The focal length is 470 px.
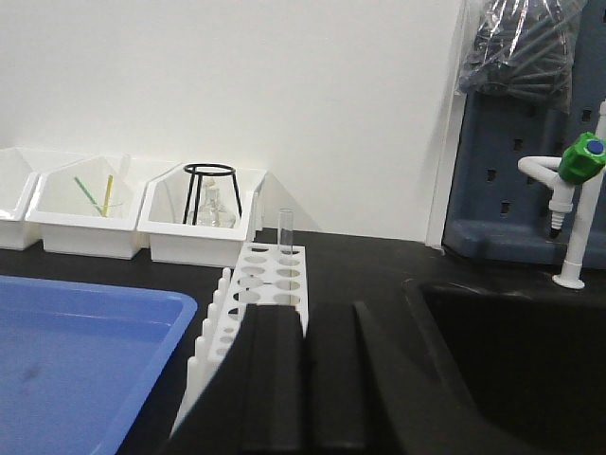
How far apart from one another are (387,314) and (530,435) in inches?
12.56

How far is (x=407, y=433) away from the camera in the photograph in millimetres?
66

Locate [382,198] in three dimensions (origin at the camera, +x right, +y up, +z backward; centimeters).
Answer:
(15.3, 2.8, -87.2)

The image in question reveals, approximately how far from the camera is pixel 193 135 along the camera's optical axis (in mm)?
853

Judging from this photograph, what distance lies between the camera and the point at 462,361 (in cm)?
69.7

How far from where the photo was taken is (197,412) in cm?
7.5

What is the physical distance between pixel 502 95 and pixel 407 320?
0.439m

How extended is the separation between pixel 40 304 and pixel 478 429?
0.555m

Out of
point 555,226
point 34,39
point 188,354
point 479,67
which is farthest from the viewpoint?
point 34,39

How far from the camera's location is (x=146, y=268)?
0.667 meters

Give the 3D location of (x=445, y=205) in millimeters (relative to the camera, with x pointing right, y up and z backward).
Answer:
(265, 15, -855)

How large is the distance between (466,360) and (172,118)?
0.632 meters

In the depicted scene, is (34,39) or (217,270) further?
(34,39)

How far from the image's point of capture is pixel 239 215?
2.580ft

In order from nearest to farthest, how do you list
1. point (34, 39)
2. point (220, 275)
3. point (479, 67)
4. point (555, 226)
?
point (555, 226) < point (220, 275) < point (479, 67) < point (34, 39)

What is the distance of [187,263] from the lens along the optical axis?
0.689 meters

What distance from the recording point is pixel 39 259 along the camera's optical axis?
67.1 centimetres

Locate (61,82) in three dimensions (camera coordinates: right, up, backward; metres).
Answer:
(-0.423, 0.231, -0.836)

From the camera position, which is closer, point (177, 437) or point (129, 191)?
point (177, 437)

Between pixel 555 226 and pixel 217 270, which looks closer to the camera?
pixel 555 226

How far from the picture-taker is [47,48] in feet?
2.690

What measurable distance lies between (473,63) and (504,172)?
20.9 cm

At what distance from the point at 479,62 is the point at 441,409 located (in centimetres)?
73.9
